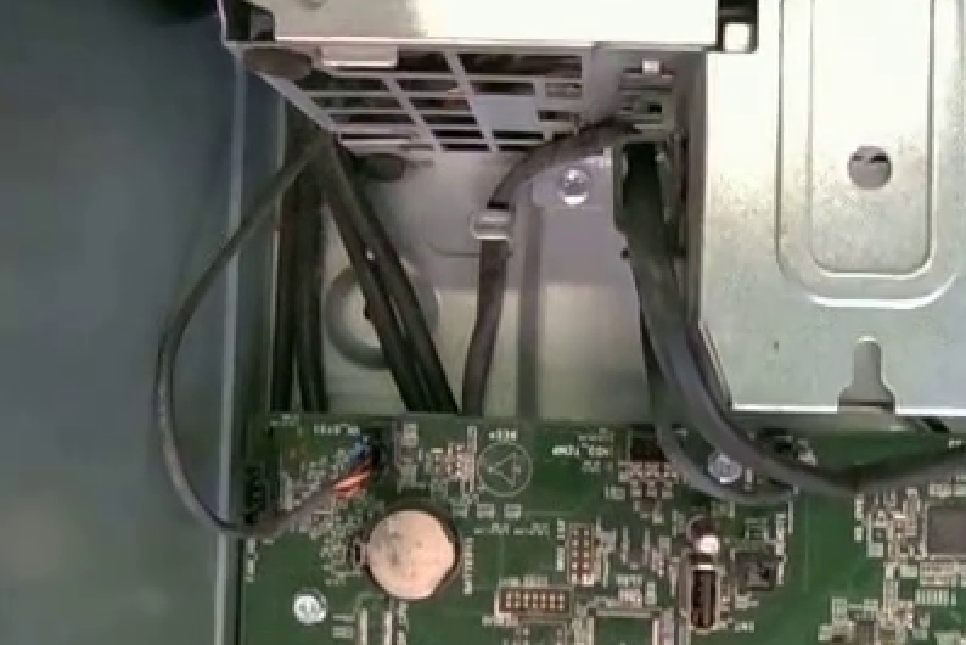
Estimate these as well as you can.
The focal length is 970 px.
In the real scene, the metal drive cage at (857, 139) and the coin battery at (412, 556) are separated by 13.4 cm, point to point.
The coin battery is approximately 2.1 cm in width.
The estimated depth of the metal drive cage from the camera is 14.0 cm.
